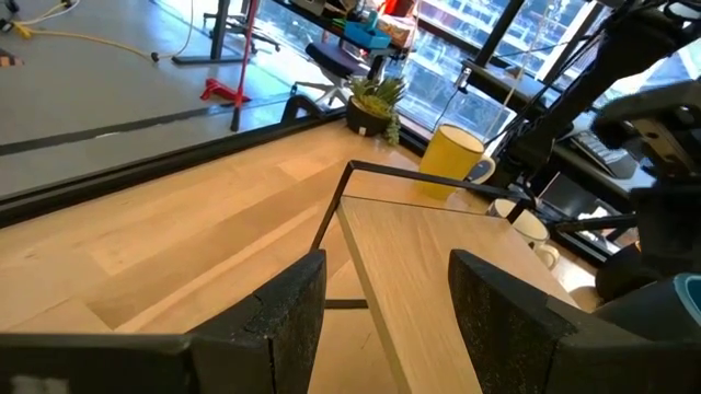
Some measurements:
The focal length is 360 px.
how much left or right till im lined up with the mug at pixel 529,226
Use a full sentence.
The left/right gap between the gripper fingers and the mug at pixel 529,226 measures 231 mm right.

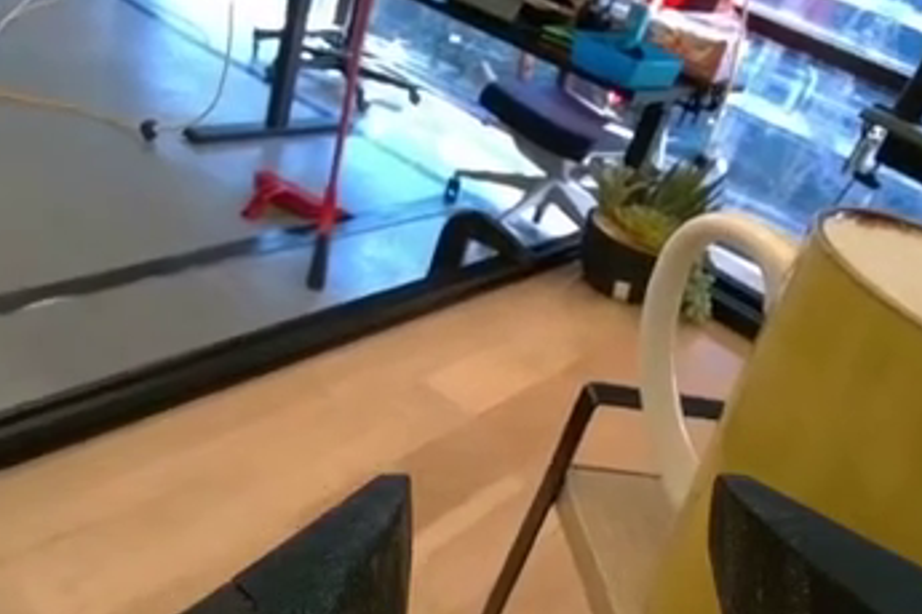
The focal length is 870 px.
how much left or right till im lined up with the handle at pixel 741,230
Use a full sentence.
The left/right gap between the gripper fingers and the handle at pixel 741,230 measures 54 mm right.

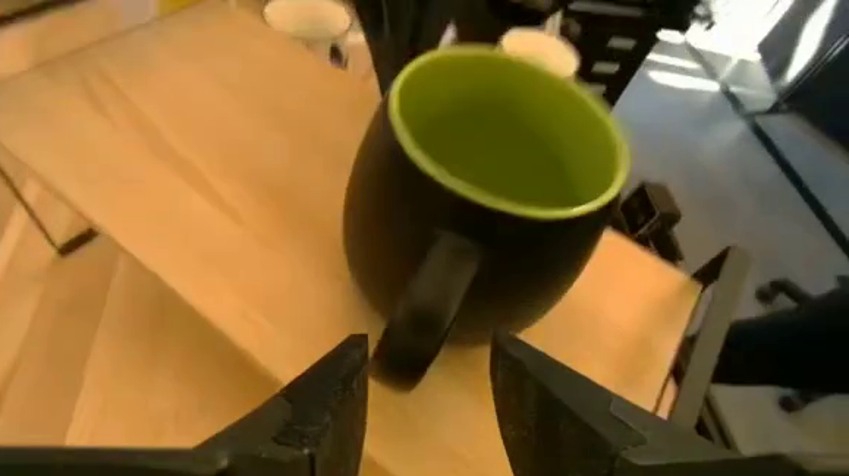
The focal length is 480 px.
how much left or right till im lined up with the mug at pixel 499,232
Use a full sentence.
The left/right gap between the gripper fingers and the mug at pixel 499,232 measures 26 mm right.

